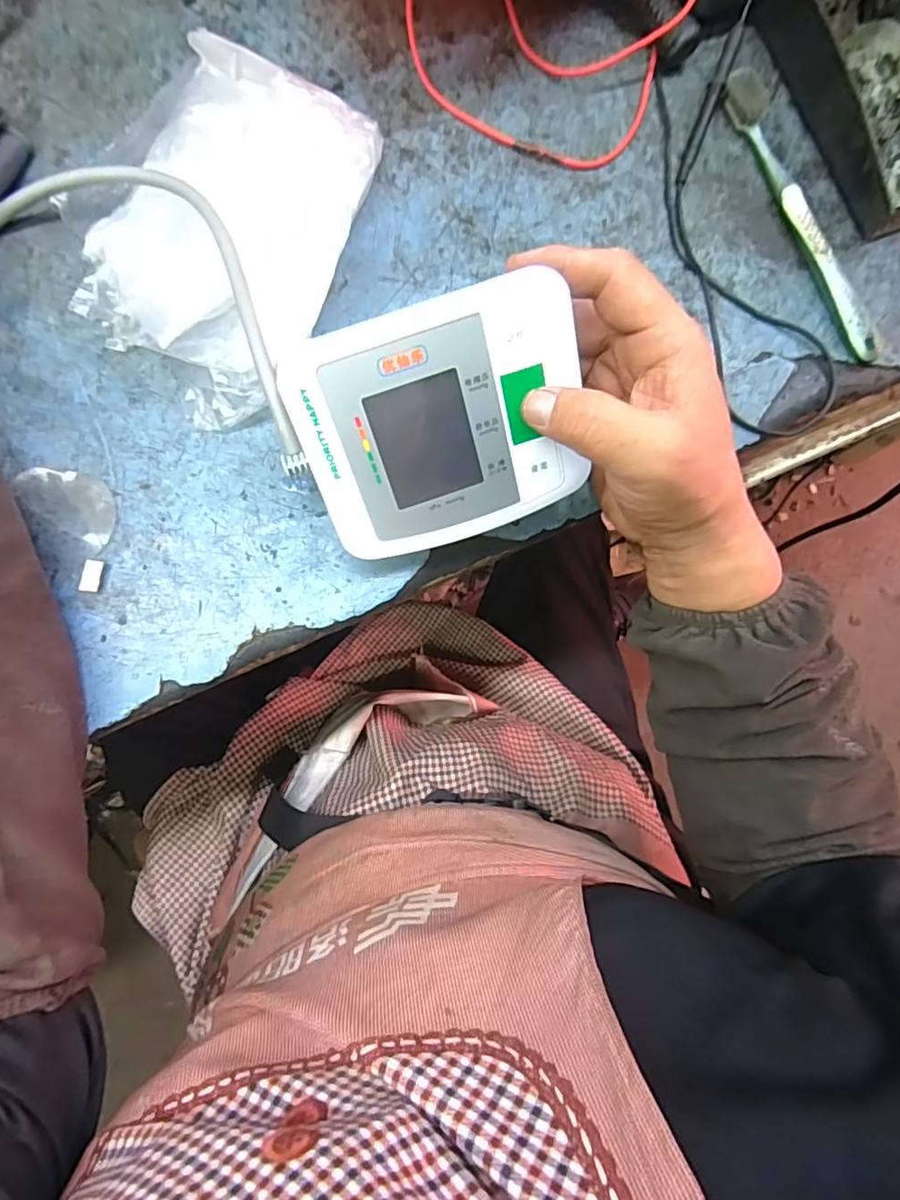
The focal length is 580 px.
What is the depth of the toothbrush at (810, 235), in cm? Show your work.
Edge pixels: (733, 72), (864, 364)
Real size across the line of sight: about 18.9 cm
Size in pixels = sqrt((864 - 733)^2 + (364 - 72)^2) = 320 px
Depth = focal length * real size / size in pixels = 580 * 18.9 / 320 = 34.3 cm
